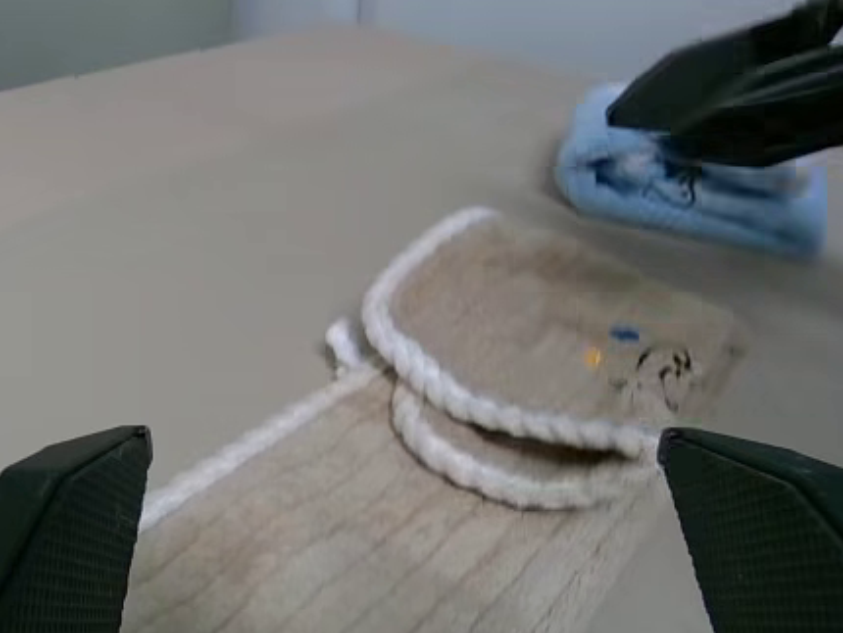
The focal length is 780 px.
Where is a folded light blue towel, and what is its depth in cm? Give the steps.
Location: (687, 189)
Endpoints: (566, 133), (823, 241)
Apparent span = √((823 - 566)² + (241 - 133)²) = 279 px
Physical span ≈ 14.2 cm
Depth = focal length × physical span / apparent span = 780 × 14.2 / 279 = 39.7 cm
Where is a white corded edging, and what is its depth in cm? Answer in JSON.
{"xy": [459, 398], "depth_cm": 24.4}
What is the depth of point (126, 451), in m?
0.096
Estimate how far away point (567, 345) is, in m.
0.281
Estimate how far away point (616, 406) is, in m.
0.255
